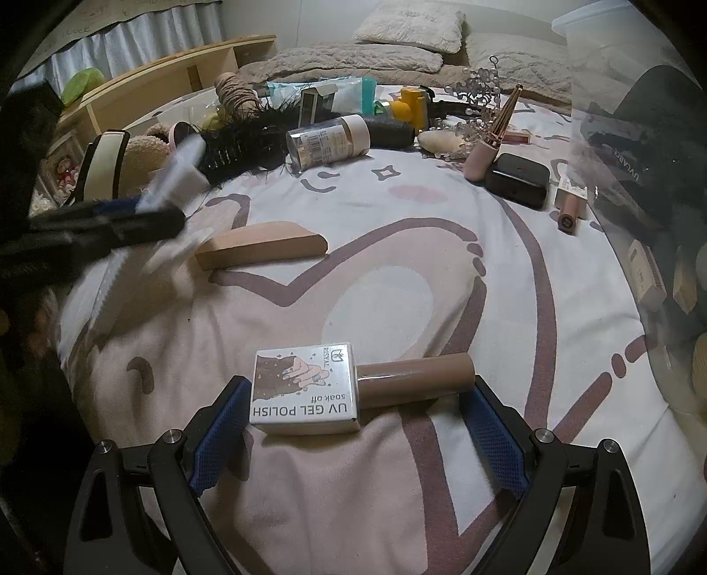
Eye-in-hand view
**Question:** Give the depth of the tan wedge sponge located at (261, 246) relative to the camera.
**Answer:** 15.6 cm

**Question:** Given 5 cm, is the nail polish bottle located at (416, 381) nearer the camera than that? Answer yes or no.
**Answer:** no

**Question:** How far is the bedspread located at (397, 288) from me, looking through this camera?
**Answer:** 13.7 cm

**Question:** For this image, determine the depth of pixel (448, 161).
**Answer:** 25.0 cm

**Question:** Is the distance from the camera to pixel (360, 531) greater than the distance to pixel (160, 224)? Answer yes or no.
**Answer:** no

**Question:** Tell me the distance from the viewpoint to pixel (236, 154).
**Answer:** 25.9 cm

